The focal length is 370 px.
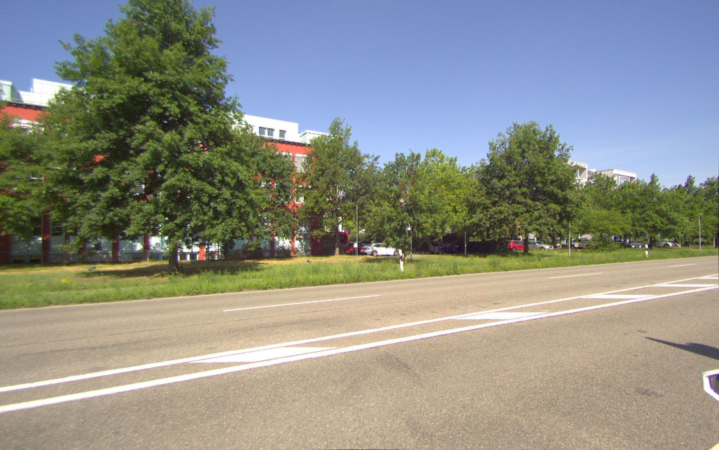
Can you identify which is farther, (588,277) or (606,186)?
(606,186)

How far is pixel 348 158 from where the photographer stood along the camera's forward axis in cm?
3707

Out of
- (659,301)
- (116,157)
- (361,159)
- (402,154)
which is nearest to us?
(659,301)

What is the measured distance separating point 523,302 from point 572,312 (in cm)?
94

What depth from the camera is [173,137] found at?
577 inches

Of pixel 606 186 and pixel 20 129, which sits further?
pixel 606 186

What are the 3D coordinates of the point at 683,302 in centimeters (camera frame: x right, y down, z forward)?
(678, 151, 777)

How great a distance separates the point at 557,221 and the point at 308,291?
27434 millimetres

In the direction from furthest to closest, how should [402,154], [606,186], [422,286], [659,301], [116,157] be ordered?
[606,186] > [402,154] > [116,157] > [422,286] > [659,301]

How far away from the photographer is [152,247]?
36.2 meters

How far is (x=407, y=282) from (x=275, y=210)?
19.8m

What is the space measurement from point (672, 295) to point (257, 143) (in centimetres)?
2889

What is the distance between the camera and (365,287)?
11.0 metres

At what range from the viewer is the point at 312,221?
45.2m

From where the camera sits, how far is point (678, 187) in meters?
59.9

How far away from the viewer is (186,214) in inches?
608

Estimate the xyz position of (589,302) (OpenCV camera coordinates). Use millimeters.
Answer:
(4782, 1511, 7739)

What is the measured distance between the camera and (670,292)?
9.14m

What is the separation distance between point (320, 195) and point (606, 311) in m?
28.6

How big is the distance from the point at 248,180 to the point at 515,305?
46.9 feet

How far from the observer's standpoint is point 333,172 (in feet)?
113

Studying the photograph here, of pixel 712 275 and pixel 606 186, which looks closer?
pixel 712 275

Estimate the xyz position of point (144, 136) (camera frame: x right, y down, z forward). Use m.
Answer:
(-8.73, -3.49, 14.76)
